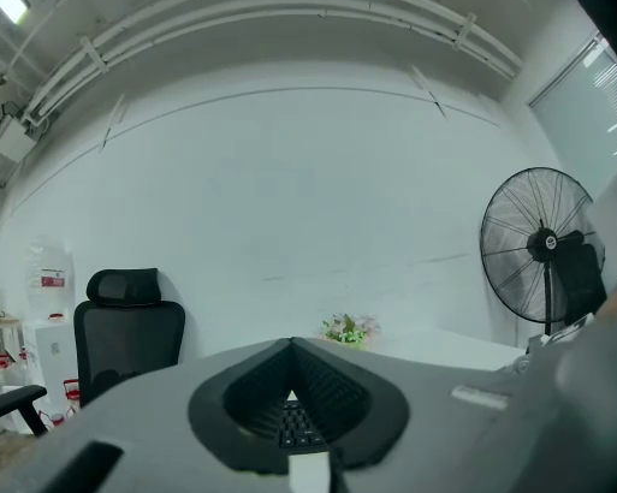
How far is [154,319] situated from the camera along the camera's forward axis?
0.515 m

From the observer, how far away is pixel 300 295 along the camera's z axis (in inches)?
26.58

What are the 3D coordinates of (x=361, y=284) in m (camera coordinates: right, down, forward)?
(0.211, 0.148, 0.706)

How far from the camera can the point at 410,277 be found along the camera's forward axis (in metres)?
0.733

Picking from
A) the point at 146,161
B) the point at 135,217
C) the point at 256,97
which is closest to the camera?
the point at 135,217

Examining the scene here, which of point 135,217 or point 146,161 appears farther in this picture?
point 146,161

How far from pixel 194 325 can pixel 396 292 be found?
0.839 meters

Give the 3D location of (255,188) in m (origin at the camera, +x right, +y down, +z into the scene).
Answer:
(-0.224, -0.255, 0.742)

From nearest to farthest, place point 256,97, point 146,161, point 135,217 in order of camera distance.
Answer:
point 135,217 < point 146,161 < point 256,97

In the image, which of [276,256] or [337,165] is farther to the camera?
[337,165]

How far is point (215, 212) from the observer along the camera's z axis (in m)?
0.705

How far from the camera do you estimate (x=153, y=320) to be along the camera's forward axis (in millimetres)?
512

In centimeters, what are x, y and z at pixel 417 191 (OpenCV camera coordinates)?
(53.5, -26.4, 81.8)

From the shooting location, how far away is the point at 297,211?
73.8cm

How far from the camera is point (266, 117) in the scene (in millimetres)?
826

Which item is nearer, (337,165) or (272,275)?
(272,275)

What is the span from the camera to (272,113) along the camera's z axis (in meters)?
0.835

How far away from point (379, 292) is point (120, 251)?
4.014ft

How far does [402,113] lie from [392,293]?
3.431 feet

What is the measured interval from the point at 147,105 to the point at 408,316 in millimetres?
2052

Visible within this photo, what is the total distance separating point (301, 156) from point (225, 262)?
579mm

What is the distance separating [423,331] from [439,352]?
0.506ft

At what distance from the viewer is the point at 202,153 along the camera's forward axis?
0.756 meters
